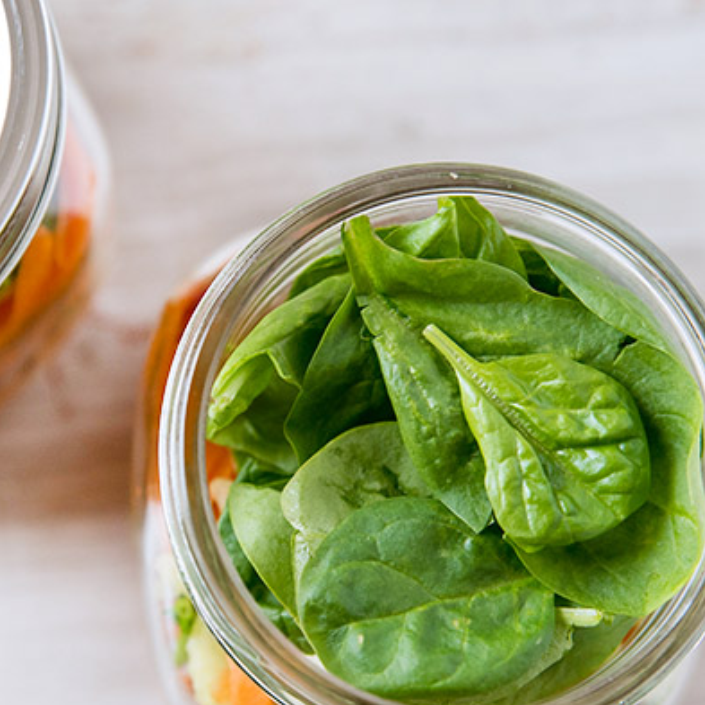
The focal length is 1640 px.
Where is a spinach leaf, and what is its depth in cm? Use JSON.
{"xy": [474, 304], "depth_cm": 22.7}
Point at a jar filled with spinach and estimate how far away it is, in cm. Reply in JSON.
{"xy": [440, 483], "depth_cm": 22.2}
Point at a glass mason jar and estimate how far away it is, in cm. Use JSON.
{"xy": [293, 682], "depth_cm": 23.0}
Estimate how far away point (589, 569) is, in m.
0.223
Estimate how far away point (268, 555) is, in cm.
23.0
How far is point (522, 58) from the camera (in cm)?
34.1
